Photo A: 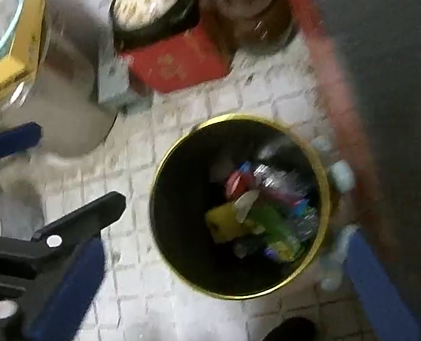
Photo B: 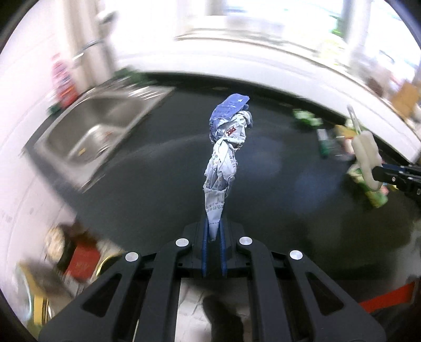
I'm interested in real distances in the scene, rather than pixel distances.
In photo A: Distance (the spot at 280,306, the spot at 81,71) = 89.8 cm
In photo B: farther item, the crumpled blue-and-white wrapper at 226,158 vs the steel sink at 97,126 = the steel sink
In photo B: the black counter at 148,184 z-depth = 27.6 cm
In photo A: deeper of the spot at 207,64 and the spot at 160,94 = the spot at 160,94
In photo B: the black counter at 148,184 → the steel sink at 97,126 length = 60.5 cm
